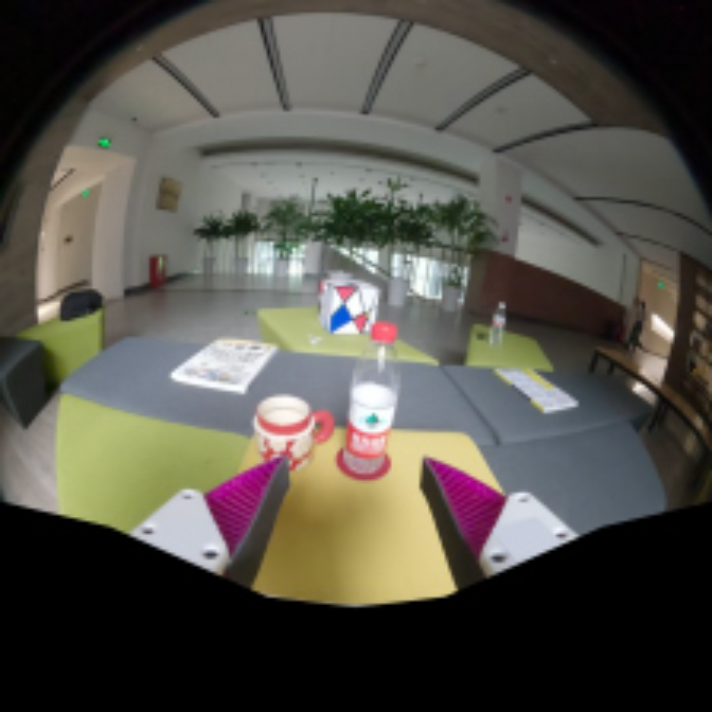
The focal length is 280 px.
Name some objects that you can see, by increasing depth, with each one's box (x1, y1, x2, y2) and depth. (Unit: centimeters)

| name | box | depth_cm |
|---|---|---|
| plastic bottle with red cap | [337, 321, 400, 480] | 34.8 |
| red and white mug | [254, 394, 334, 470] | 35.8 |
| white magazine | [172, 337, 277, 394] | 77.8 |
| white magazine | [496, 369, 578, 413] | 82.3 |
| colorful geometric box | [321, 280, 381, 334] | 116.5 |
| green potted plant | [312, 191, 385, 254] | 355.3 |
| framed picture | [156, 178, 181, 213] | 374.9 |
| green potted plant | [388, 200, 435, 305] | 374.9 |
| green potted plant | [432, 194, 496, 312] | 381.7 |
| red fire extinguisher box | [149, 254, 168, 289] | 401.7 |
| green potted plant | [194, 213, 226, 277] | 519.6 |
| green potted plant | [222, 210, 261, 273] | 532.4 |
| green potted plant | [261, 197, 308, 277] | 556.5 |

